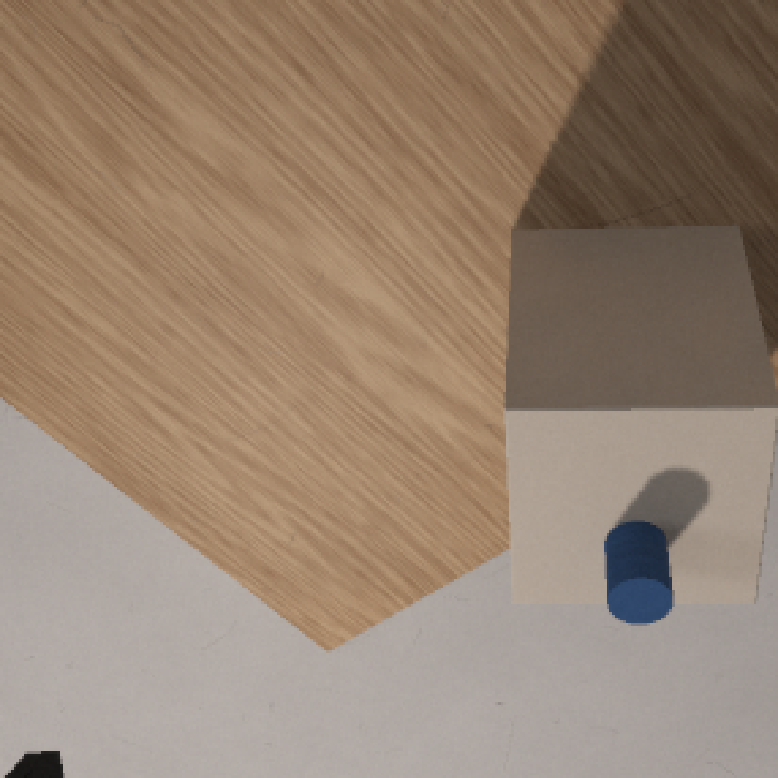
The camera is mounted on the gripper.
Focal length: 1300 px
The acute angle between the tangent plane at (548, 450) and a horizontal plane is 0°.
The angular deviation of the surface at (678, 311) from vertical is 0°.
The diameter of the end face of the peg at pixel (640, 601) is 15 mm.
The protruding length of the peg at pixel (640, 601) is 19 mm.
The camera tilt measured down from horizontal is 53°.
